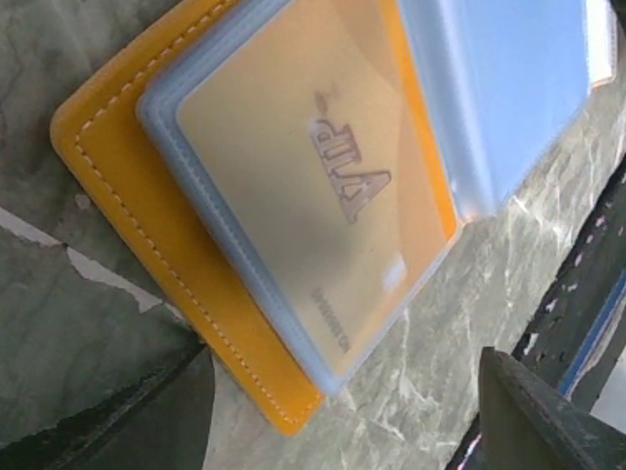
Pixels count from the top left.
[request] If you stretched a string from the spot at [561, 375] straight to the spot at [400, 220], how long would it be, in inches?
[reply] approximately 8 inches
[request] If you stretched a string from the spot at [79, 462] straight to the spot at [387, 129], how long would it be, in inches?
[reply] approximately 4 inches
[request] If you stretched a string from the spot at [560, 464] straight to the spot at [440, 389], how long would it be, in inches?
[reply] approximately 6 inches
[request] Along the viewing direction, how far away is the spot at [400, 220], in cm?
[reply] approximately 17 centimeters
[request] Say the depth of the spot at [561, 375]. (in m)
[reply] approximately 0.32 meters
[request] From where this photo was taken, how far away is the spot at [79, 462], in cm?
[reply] approximately 9 centimeters
